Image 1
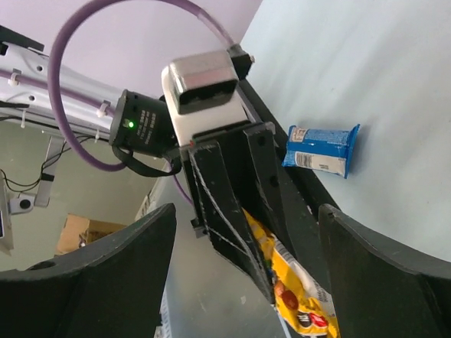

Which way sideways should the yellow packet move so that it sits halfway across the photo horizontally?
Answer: left
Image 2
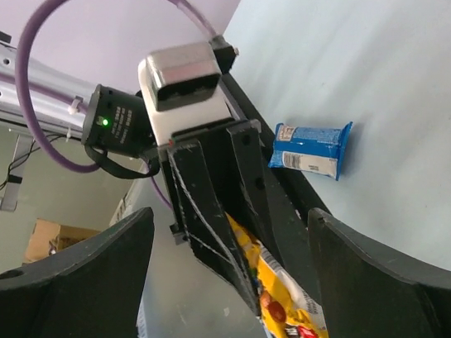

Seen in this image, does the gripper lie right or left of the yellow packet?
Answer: left
